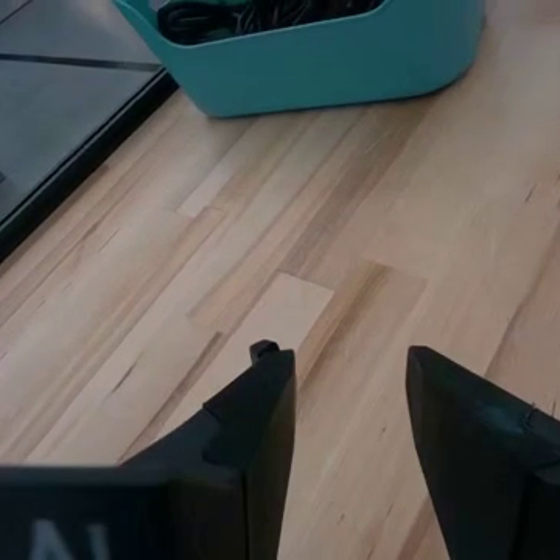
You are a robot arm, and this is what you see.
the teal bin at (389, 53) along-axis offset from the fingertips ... 29.1 cm.
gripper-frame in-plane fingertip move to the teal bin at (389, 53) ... 4.3 cm right, 8.9 cm up.
